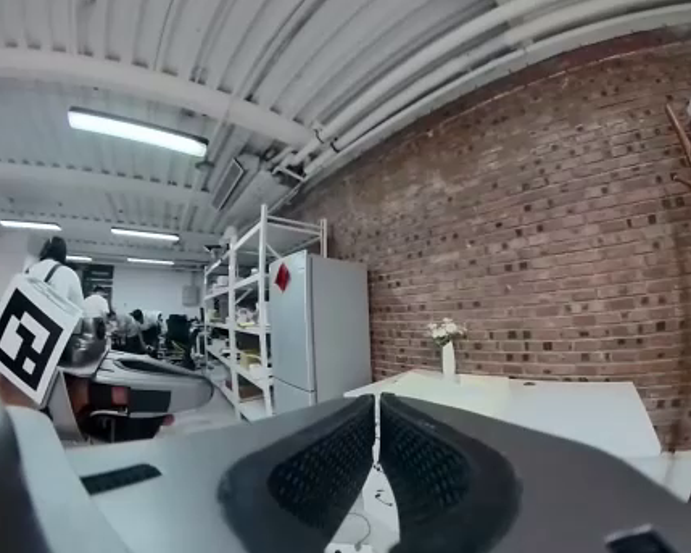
Can you tell how far the spot at pixel (244, 244) is from the camera? (in inches)
92.0
Camera-to-spot at pixel (471, 155) range? (in inches)
49.5
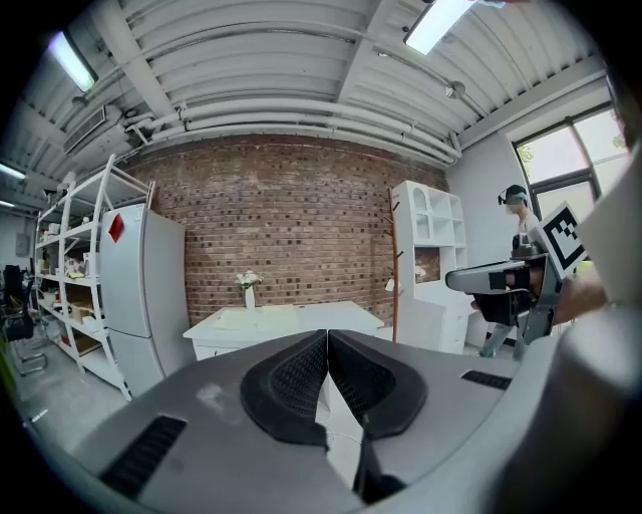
Can you tell how far the spot at pixel (383, 215) is from the camera? (in inches)
62.5
Camera-to-spot at pixel (314, 270) range? (in inches)
55.0
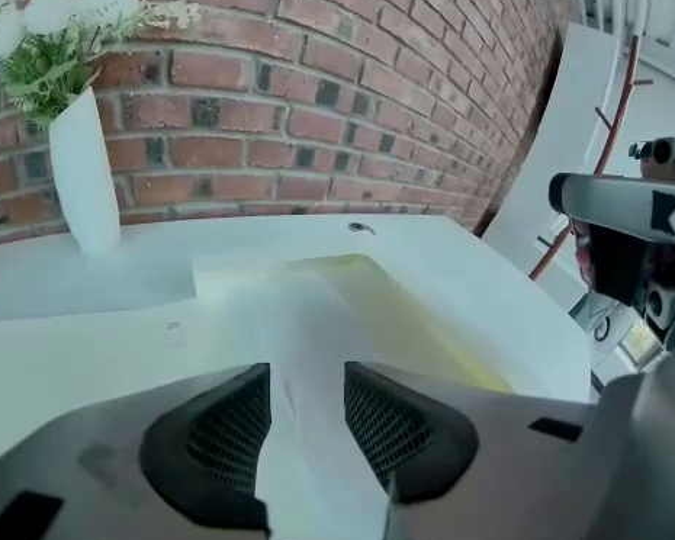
Can you tell how far the spot at pixel (234, 330) is from the camera? (in inches)
7.5
Camera-to-spot at pixel (182, 80) range? (in inches)
7.1
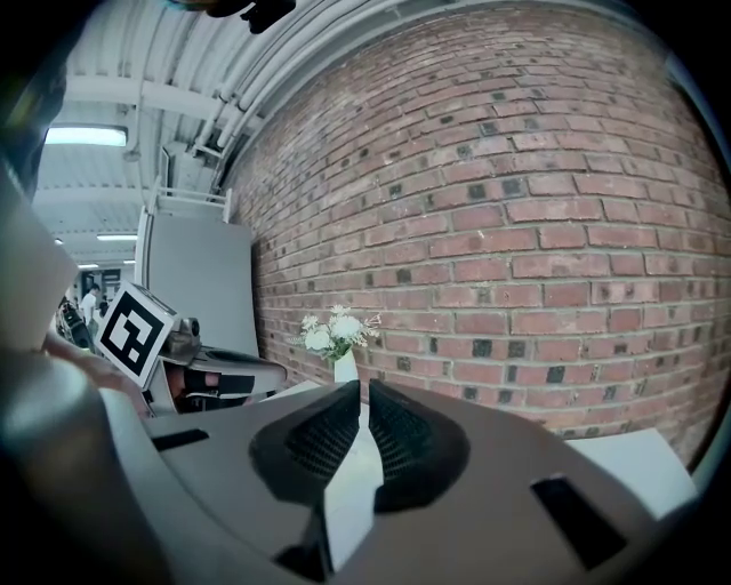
Can you tell how far the spot at pixel (216, 200) is from the camera? (in inches)
42.6
Camera-to-spot at pixel (314, 215) range? (in inches)
23.6
